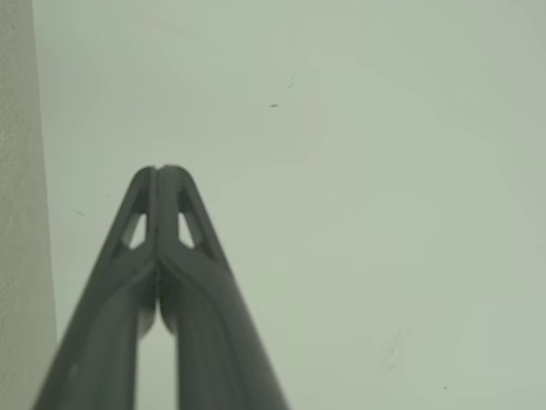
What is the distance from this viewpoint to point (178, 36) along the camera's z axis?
1.789 ft

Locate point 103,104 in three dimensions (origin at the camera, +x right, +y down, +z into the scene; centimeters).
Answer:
(-19.9, -11.7, 58.0)

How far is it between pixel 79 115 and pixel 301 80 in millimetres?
266

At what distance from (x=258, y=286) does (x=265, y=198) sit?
13.9 cm

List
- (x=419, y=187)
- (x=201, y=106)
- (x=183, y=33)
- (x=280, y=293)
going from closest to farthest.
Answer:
(x=183, y=33)
(x=201, y=106)
(x=419, y=187)
(x=280, y=293)

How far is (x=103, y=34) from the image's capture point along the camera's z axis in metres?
0.53

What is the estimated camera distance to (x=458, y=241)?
0.72 meters

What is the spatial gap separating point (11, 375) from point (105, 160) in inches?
13.33

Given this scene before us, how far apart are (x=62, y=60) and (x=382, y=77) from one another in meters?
0.36

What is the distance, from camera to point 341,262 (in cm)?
73.1

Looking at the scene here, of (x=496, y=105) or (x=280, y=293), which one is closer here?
(x=496, y=105)

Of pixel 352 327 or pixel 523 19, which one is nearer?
pixel 523 19

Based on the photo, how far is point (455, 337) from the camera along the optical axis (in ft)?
2.67

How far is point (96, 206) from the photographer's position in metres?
0.66

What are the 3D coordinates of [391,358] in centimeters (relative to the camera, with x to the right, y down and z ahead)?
(16.2, 21.6, 82.3)

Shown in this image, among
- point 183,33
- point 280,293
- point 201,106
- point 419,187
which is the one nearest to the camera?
point 183,33

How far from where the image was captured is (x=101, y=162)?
24.62 inches

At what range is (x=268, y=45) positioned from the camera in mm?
567

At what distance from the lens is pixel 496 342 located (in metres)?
0.82

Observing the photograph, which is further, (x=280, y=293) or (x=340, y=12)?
(x=280, y=293)

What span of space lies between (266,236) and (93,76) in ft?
1.02

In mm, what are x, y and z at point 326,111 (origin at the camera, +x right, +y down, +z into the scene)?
(61, -109, 619)

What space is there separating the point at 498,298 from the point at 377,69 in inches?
14.52
